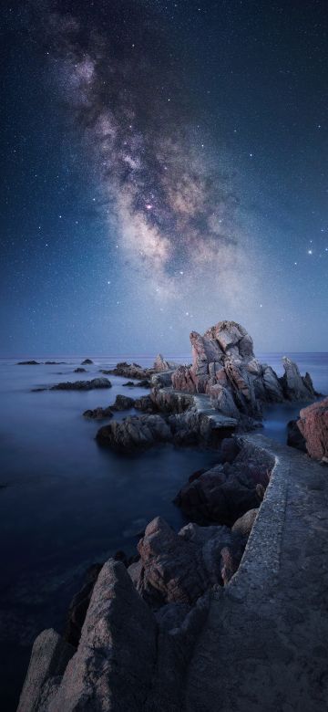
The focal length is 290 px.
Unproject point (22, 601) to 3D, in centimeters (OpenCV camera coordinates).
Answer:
(-443, 765, 898)

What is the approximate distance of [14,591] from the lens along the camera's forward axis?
9375 millimetres

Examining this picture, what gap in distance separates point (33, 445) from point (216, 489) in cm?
1890

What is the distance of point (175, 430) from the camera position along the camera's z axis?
25562 mm

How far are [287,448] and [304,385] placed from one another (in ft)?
101

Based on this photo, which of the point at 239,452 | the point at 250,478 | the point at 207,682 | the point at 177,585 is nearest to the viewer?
the point at 207,682

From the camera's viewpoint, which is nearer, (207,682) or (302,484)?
(207,682)

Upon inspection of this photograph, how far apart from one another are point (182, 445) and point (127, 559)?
13.3 metres

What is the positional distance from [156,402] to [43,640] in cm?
3198

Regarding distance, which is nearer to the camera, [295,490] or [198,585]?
[198,585]

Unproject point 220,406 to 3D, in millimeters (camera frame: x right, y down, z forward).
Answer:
(5192, 4685, 26609)

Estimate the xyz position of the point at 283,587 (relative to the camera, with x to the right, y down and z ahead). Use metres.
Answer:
(2.44, 4.70, 5.85)

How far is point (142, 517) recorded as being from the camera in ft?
45.9

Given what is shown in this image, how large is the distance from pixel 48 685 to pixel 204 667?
235 centimetres

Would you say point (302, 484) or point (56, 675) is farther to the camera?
point (302, 484)

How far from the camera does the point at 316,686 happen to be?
3.96 meters

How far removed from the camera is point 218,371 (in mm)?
34250

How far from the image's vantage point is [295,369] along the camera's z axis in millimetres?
43406

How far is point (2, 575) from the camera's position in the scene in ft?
33.2

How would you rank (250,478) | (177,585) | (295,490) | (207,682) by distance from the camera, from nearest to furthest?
(207,682)
(177,585)
(295,490)
(250,478)

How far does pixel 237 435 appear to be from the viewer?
66.9 ft

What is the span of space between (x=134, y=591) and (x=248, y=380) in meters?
29.4

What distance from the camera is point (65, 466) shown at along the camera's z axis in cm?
2047
